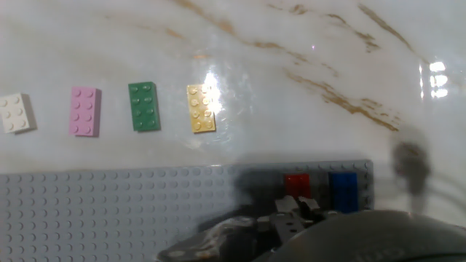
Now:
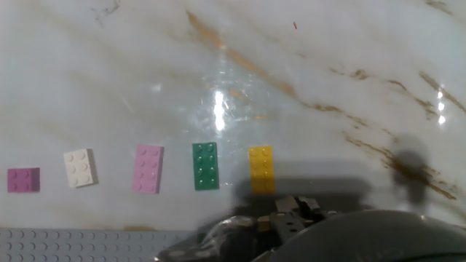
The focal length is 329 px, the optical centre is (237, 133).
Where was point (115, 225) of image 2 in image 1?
[56, 170]
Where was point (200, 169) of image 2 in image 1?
[138, 110]
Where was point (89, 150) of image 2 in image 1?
[24, 95]
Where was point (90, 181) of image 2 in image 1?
[26, 125]
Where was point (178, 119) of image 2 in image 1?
[114, 61]
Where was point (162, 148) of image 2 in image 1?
[97, 89]
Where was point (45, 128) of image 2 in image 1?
out of view
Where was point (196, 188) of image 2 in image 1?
[135, 130]
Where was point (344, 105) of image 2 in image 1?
[284, 41]
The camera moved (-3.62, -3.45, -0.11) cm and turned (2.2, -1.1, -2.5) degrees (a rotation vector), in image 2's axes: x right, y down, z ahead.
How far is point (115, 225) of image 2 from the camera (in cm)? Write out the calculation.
Match in image 1: (56, 170)
Lens distortion: small
With the camera's turn undone = (56, 170) rotated by (-2.2, 1.1, 2.5) degrees = (62, 175)
Disparity in x = 62 - 115 = -53 px
Pixels from centre = 62 - 237 = -175 px
Depth = (focal length * move right - pixels from centre * move ahead) / disparity = (329 * (-3.62) - (-175) * (-0.11)) / (-53) = (-1190.98 - 19.25) / (-53) = -1210.23 / (-53) = 22.8 cm
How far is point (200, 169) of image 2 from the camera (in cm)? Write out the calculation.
Match in image 1: (138, 110)
Lens distortion: small
With the camera's turn undone = (138, 110) rotated by (-2.2, 1.1, 2.5) degrees = (146, 119)
Disparity in x = 146 - 200 = -54 px
Pixels from centre = 146 - 237 = -91 px
Depth = (focal length * move right - pixels from centre * move ahead) / disparity = (329 * (-3.62) - (-91) * (-0.11)) / (-54) = (-1190.98 - 10.01) / (-54) = -1200.99 / (-54) = 22.2 cm
